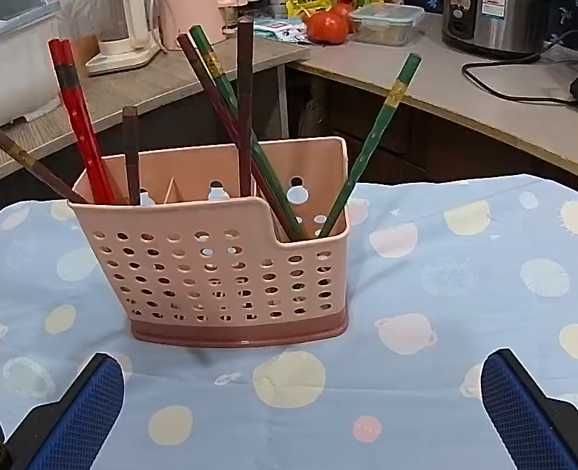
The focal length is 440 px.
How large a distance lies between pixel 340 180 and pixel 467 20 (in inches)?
28.60

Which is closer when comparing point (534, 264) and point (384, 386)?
point (384, 386)

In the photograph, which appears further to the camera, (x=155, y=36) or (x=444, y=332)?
(x=155, y=36)

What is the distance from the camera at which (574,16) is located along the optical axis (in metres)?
0.86

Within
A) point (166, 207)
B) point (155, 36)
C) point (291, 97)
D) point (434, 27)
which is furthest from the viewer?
point (434, 27)

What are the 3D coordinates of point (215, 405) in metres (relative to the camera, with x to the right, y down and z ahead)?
(-0.055, 0.126, 0.309)

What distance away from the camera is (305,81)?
952mm

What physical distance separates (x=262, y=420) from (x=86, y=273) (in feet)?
0.79

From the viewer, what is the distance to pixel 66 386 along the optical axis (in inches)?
12.70

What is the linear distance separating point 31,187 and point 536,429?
28.52 inches

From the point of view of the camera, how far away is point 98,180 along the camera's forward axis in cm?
30.4

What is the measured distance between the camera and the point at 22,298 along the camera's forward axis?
40.0cm

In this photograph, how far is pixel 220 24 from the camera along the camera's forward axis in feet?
2.91

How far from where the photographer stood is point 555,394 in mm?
271

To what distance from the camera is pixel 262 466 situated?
0.27m

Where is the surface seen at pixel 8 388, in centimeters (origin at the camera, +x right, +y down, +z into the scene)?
(-25.1, 13.6, 31.9)

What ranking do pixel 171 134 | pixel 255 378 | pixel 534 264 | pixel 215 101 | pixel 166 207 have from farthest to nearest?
pixel 171 134 → pixel 534 264 → pixel 255 378 → pixel 215 101 → pixel 166 207

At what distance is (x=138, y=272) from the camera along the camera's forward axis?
30.6 centimetres

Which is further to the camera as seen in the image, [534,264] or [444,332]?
[534,264]

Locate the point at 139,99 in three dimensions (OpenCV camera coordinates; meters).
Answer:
(-0.244, -0.219, 0.668)

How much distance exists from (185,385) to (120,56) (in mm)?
730

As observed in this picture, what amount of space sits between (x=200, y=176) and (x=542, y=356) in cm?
29.8

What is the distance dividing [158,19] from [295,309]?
78.1cm
